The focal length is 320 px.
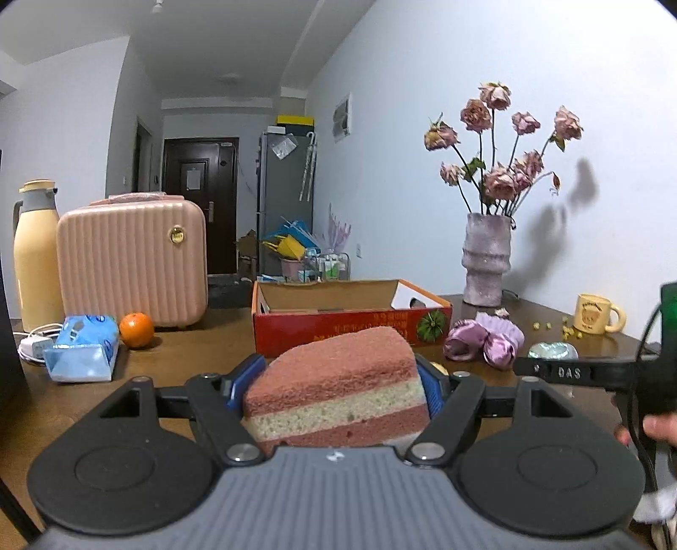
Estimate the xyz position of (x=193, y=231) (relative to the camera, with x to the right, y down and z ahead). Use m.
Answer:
(-0.251, -0.089, 0.512)

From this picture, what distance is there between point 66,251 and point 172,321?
0.253 metres

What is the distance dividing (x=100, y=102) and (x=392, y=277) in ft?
9.288

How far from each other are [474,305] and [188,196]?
180.19 inches

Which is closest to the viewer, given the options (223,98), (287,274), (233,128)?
(287,274)

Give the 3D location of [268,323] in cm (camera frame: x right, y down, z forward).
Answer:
(-9.9, 5.9, 44.7)

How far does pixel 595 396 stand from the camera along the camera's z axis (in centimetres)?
31.6

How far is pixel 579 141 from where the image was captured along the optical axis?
2.009 feet

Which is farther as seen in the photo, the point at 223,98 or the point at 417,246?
the point at 223,98

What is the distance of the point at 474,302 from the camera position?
0.780 metres

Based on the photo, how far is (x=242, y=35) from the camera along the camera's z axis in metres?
2.239

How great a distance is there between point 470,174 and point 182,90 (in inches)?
173.24

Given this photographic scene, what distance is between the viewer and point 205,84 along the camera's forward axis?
335.5cm

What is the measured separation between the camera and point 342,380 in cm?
11.0

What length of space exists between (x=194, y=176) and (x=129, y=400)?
4.949 meters

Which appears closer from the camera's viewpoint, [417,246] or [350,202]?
[417,246]

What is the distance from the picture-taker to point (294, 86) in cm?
333.9

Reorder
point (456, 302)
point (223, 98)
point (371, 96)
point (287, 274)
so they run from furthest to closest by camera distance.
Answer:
point (223, 98) → point (287, 274) → point (371, 96) → point (456, 302)

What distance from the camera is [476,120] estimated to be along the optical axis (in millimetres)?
562

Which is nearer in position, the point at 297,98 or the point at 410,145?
the point at 410,145

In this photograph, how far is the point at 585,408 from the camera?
11.72 inches

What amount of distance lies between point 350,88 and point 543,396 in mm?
2576

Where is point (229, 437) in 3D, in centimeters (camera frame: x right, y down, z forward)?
(-2.5, 3.6, 6.5)
